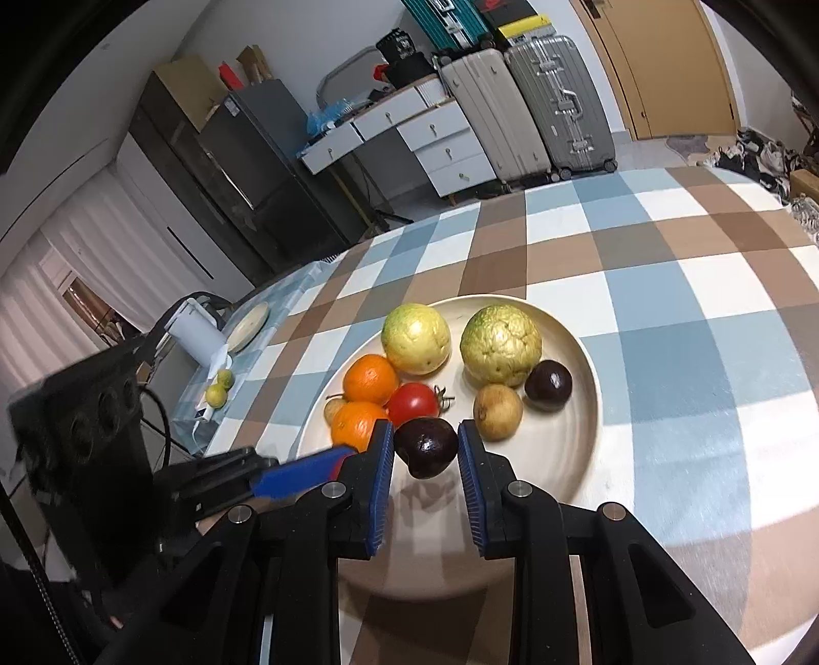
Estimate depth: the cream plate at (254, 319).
85.1 centimeters
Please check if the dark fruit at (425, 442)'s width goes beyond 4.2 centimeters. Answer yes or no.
No
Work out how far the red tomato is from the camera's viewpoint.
18.4 centimeters
